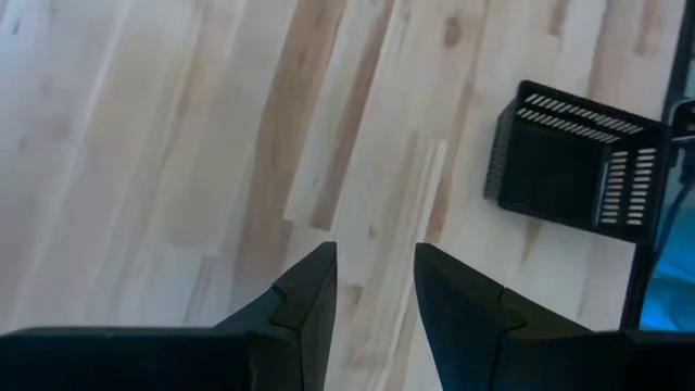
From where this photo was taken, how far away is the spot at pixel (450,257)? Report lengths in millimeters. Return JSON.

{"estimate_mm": 91}

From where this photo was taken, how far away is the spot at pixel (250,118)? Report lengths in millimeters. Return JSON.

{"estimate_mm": 316}

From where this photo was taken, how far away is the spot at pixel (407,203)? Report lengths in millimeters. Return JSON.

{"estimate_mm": 335}

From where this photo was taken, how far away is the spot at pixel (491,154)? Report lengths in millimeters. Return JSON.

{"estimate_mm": 344}

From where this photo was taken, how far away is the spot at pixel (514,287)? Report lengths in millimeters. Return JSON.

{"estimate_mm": 348}

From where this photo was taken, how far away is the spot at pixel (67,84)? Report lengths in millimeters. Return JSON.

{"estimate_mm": 293}

